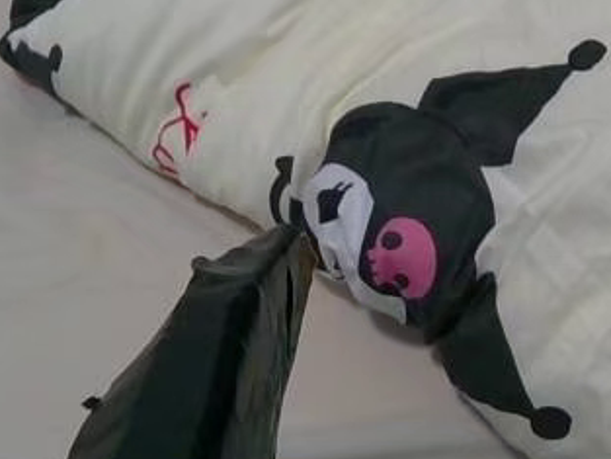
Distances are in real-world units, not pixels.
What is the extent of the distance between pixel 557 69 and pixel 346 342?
18.4 cm

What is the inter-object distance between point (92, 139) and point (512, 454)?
344 millimetres

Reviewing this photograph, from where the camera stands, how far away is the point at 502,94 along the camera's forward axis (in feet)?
1.202

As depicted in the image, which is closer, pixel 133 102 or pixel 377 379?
pixel 377 379

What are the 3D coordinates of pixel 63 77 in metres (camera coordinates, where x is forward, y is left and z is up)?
(0.535, 0.155, 0.100)

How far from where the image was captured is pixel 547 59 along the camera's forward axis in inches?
14.56

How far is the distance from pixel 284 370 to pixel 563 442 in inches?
10.79

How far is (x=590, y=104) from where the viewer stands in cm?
34.2

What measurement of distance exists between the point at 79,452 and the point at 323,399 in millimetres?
357

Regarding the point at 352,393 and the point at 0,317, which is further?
the point at 0,317

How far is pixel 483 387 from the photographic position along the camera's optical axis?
35.9 cm

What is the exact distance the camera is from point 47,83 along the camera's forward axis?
1.831 feet

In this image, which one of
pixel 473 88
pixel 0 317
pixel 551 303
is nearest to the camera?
pixel 551 303

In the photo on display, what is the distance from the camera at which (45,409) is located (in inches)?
17.91

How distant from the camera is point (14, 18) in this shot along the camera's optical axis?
2.003 feet

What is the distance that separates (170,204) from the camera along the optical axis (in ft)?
1.686

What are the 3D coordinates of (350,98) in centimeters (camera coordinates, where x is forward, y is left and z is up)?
(41.1, -2.4, 6.8)

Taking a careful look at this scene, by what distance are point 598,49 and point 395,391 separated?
0.203 meters

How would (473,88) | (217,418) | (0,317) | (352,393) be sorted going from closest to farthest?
(217,418) < (473,88) < (352,393) < (0,317)

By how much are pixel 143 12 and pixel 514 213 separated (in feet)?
0.904

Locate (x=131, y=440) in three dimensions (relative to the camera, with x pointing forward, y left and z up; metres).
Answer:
(0.070, 0.014, -0.017)

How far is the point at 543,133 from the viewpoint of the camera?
13.57 inches

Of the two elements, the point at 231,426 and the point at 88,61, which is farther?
the point at 88,61
